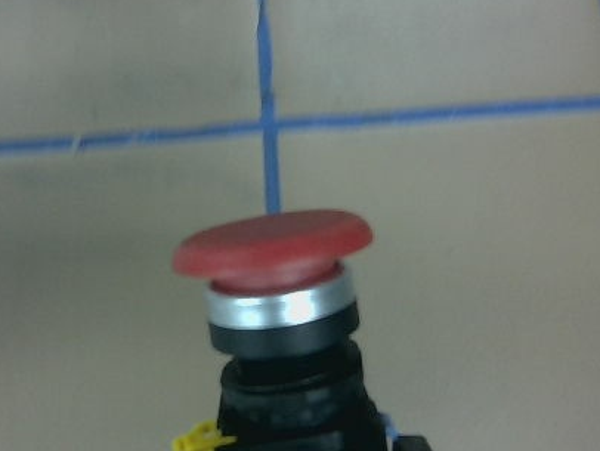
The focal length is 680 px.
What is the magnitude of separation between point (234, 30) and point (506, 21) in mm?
211

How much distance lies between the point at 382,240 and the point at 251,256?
0.36 metres

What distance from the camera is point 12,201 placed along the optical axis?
0.49 meters

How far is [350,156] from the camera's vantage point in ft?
1.65

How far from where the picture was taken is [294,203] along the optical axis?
49.0 centimetres

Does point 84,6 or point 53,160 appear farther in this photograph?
point 84,6

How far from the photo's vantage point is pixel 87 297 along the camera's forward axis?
46.6 centimetres

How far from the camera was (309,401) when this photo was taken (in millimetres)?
132

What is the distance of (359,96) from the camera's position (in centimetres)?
52.0

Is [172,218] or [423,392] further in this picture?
[172,218]

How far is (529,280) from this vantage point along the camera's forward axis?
1.554 feet

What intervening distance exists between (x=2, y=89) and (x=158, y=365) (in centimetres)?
25.3

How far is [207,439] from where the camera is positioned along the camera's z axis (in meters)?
0.14

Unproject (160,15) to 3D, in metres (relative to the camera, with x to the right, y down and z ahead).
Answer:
(-0.112, -0.169, 0.544)

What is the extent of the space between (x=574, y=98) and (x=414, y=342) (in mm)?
222

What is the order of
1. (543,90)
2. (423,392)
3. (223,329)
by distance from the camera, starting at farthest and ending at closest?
(543,90) > (423,392) > (223,329)

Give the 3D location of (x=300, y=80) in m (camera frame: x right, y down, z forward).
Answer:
(0.000, -0.111, 0.524)

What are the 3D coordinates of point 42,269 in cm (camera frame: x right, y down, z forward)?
(-18.2, 3.1, 47.2)

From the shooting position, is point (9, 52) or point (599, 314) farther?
point (9, 52)

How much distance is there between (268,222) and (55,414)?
1.154 feet

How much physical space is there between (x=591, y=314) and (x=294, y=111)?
24.9 centimetres

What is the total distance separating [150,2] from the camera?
1.800ft

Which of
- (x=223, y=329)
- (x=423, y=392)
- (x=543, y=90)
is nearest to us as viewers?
(x=223, y=329)
